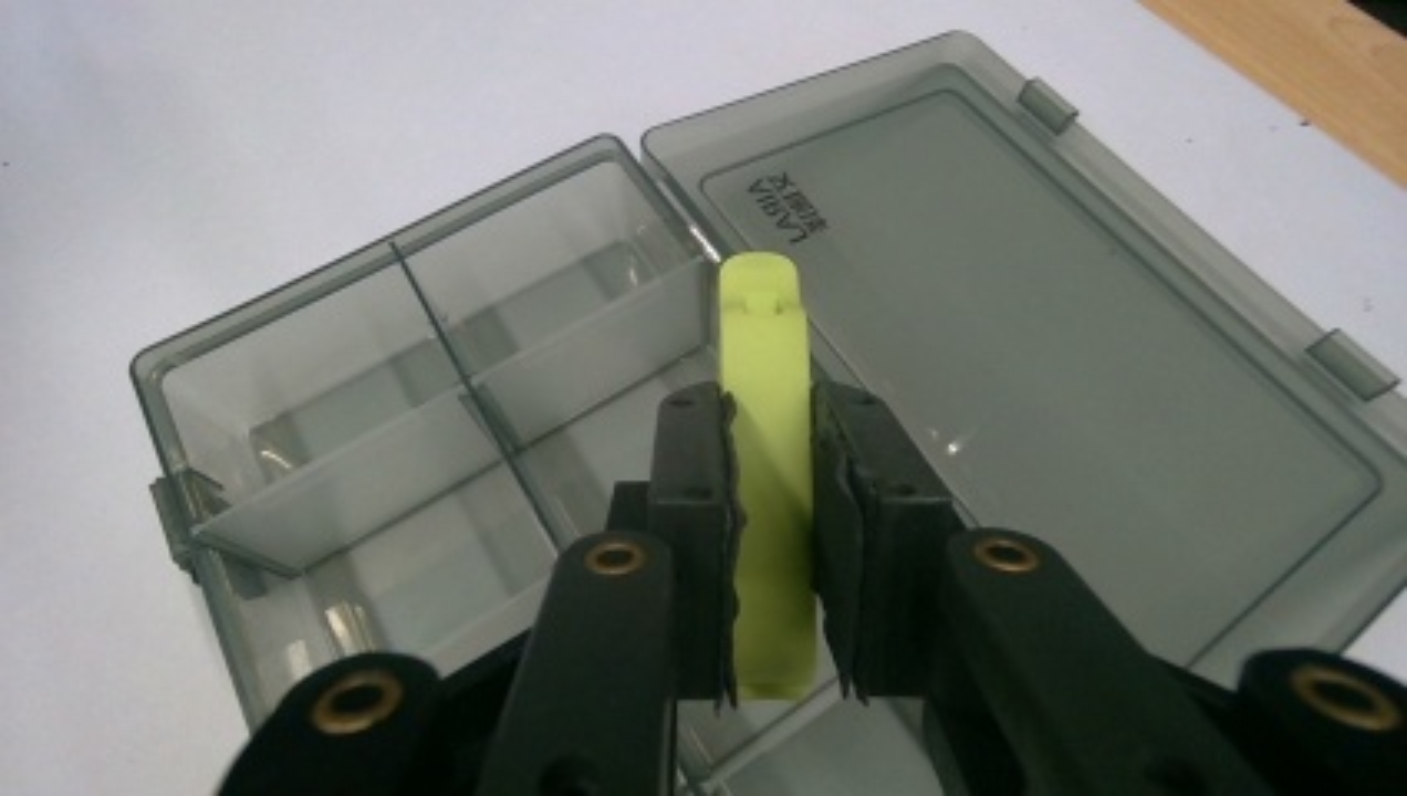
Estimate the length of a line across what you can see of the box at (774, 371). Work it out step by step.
True size ≈ 30.8 cm
Opposite edges: (145, 401), (1351, 344)
Apparent size = √((1351 − 145)² + (401 − 344)²) = 1207 px
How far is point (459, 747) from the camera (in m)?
0.060
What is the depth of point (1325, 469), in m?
0.189
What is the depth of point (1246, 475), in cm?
18.8
